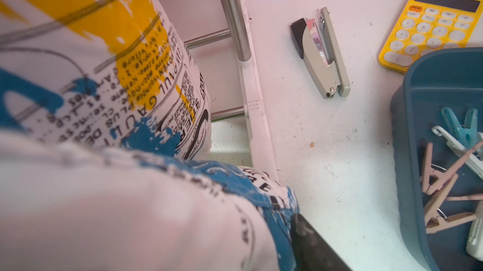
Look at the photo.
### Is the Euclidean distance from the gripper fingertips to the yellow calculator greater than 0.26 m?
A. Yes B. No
A

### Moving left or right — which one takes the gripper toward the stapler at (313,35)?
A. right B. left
A

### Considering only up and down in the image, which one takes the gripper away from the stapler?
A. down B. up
A

